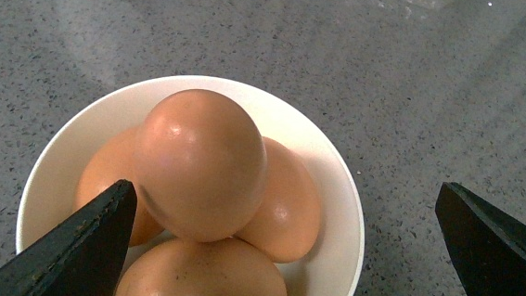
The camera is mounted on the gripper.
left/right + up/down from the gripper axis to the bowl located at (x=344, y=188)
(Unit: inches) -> Right by 1.1 in, down by 1.2 in.
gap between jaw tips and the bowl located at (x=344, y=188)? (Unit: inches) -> 2.1 in.
